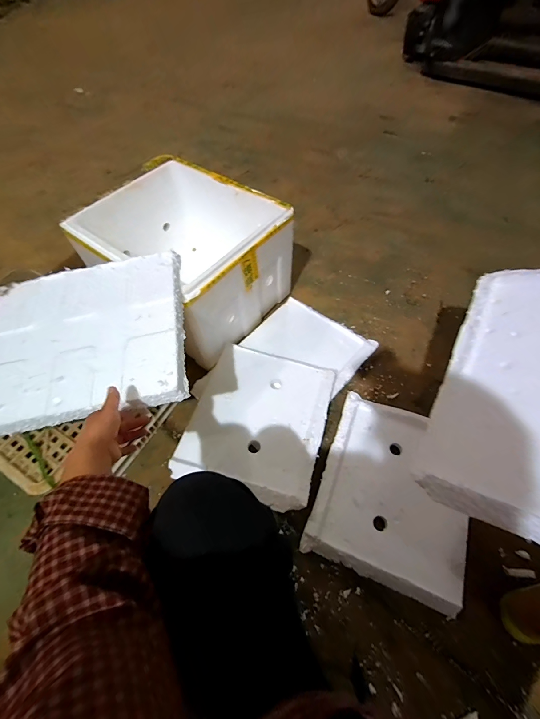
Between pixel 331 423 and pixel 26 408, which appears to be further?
pixel 331 423

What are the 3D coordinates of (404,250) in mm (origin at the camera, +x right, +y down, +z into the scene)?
(516, -420, 1214)

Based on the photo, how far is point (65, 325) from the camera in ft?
2.05

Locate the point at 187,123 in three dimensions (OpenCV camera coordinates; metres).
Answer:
(-0.495, -1.409, 1.884)

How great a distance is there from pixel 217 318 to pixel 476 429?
1.911ft

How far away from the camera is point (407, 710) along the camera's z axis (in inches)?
21.09

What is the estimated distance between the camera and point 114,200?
881 mm

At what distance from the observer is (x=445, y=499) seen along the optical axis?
19.71 inches

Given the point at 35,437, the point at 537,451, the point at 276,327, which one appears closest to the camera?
the point at 537,451

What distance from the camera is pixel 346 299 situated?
105.2 centimetres

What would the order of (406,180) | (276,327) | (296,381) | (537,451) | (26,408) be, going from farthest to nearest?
(406,180) → (276,327) → (296,381) → (26,408) → (537,451)

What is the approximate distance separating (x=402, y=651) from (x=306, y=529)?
0.26 meters

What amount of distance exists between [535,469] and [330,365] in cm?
50.4

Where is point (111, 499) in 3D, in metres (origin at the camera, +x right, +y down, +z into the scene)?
(-0.164, 0.145, 0.327)

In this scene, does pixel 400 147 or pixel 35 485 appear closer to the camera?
pixel 35 485

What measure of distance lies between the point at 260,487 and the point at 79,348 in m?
0.46

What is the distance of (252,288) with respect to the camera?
843 mm

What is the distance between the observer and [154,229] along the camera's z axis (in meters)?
1.02

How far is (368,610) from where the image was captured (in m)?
0.61

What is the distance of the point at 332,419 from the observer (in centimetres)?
83.5

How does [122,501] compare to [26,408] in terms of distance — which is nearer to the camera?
[122,501]

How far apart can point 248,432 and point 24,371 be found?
45.9cm

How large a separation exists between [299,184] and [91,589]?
1.68 m
